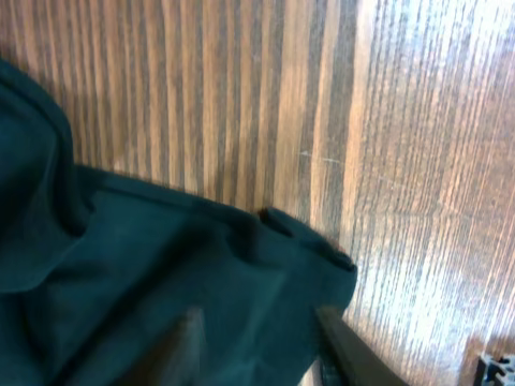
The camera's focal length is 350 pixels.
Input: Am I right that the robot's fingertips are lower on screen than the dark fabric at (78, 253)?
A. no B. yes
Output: B.
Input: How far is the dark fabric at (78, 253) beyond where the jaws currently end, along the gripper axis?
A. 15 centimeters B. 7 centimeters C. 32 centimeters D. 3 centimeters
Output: B.
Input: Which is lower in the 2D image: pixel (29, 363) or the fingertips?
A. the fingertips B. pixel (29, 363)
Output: B.
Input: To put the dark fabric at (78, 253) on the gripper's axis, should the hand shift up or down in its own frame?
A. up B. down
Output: B.
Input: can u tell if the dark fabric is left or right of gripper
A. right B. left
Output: B.
